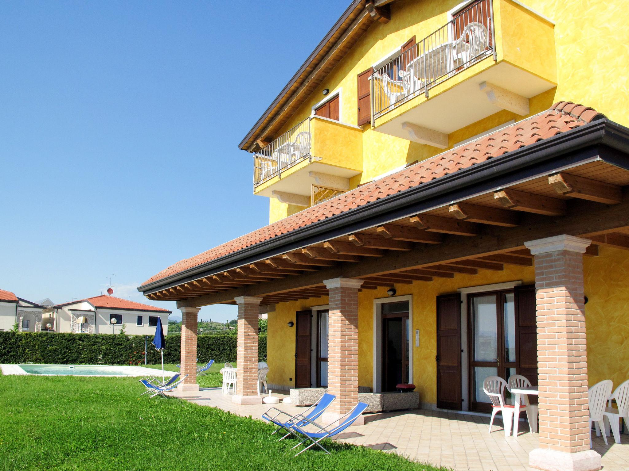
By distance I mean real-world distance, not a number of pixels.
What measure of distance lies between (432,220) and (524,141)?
1657 mm

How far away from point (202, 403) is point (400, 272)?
6.71m

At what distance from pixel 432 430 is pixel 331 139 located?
8.02 meters

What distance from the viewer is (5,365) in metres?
26.9

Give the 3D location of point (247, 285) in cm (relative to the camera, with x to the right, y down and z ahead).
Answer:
(-175, 131, 1401)

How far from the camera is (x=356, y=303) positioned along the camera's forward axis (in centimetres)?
1026

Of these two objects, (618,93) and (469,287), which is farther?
(469,287)

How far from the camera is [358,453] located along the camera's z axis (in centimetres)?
731

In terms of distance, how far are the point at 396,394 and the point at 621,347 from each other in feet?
15.5

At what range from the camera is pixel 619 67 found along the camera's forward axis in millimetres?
8781

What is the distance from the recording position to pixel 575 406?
20.3ft

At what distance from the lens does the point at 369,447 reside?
26.0 ft

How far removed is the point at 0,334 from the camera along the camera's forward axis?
93.8 feet

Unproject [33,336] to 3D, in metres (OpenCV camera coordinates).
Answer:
(-15.42, 5.56, 29.44)

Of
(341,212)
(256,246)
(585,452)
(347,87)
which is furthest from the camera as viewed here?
(347,87)

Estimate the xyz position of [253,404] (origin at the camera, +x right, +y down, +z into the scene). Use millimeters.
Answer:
(-1555, 4351, 13734)

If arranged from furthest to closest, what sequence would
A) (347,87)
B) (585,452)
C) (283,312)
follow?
(283,312), (347,87), (585,452)

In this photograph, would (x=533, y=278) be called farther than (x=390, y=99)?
No

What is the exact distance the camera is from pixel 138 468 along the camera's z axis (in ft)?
22.1

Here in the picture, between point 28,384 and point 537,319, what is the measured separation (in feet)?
54.6

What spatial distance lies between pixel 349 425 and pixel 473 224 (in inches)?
139

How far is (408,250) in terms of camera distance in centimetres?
862

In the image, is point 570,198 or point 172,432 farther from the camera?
point 172,432
